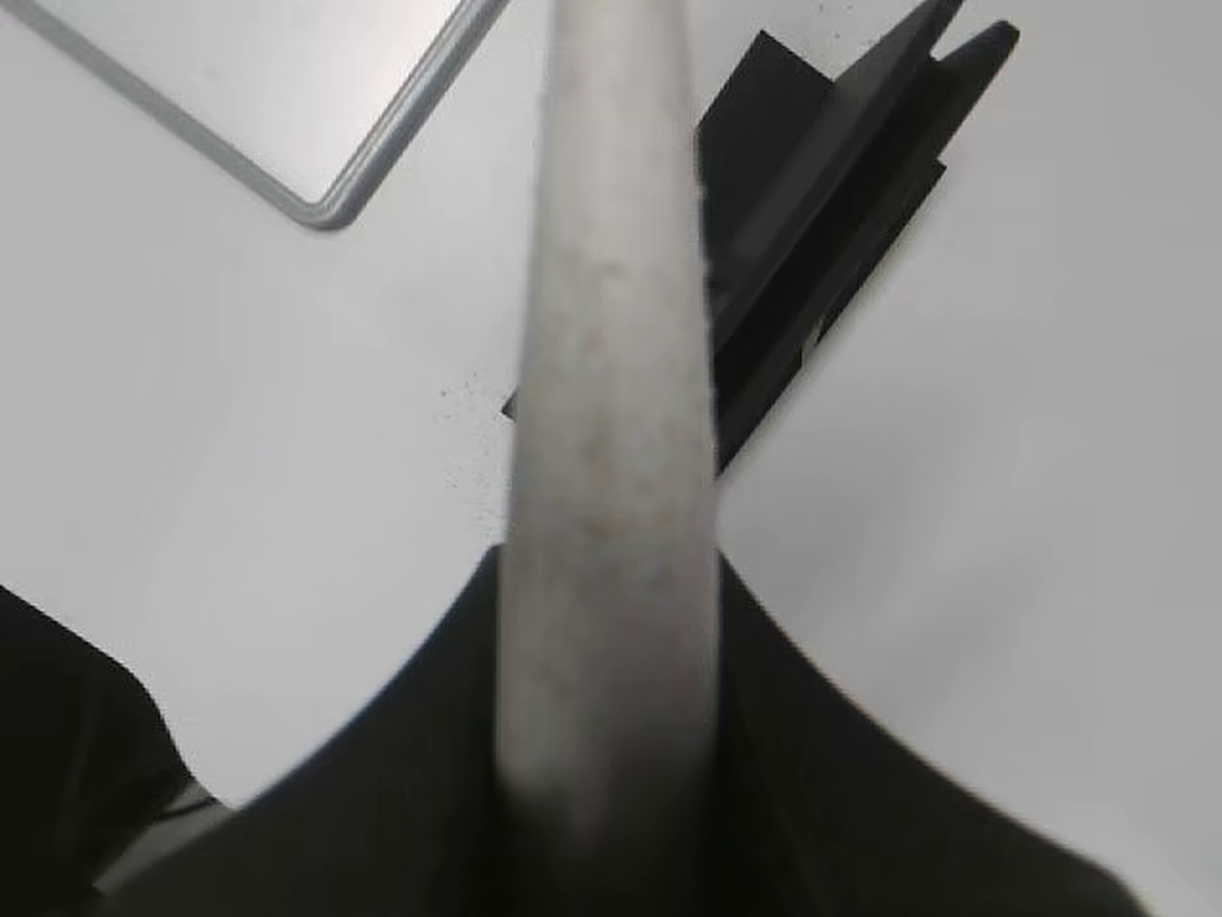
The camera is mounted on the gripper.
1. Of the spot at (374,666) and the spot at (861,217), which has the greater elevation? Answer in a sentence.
It's the spot at (861,217).
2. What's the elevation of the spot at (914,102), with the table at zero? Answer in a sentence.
Its height is 4.7 inches.
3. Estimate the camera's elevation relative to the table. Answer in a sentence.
The camera is at 13.2 inches.
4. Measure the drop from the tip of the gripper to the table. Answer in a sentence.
The drop is 8.7 inches.
